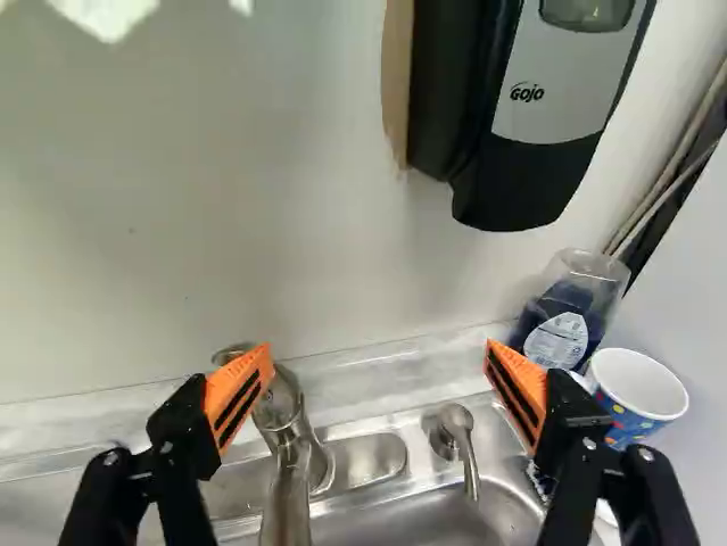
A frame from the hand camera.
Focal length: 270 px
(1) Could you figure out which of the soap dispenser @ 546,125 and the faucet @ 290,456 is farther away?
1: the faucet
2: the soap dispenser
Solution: 1
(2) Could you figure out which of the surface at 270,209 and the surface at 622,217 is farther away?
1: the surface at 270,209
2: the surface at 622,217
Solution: 2
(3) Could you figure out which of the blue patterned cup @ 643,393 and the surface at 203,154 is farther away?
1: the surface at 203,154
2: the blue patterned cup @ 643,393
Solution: 2
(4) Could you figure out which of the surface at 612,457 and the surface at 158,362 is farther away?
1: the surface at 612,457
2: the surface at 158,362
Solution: 2
